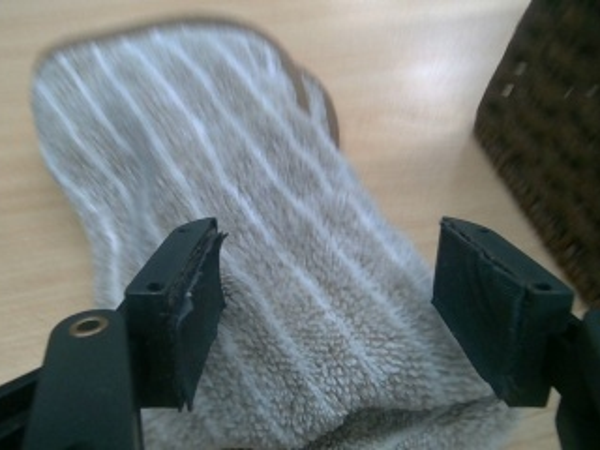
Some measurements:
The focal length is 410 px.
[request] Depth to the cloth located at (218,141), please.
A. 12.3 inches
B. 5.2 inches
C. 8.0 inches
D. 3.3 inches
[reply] B
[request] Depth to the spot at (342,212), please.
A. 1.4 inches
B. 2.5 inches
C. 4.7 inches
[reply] C
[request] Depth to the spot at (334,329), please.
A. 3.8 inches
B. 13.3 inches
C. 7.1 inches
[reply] A
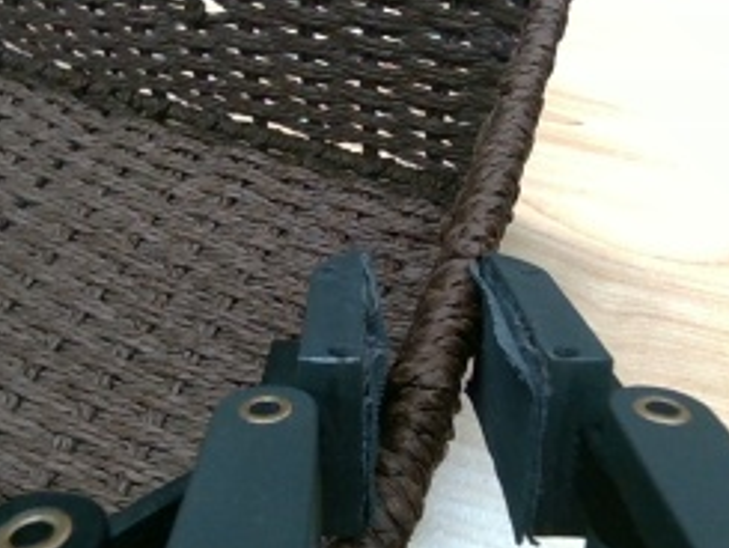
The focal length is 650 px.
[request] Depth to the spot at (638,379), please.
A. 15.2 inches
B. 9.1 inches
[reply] B
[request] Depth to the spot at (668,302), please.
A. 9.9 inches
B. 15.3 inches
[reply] A
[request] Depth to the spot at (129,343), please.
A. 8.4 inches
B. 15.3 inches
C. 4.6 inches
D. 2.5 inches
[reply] A
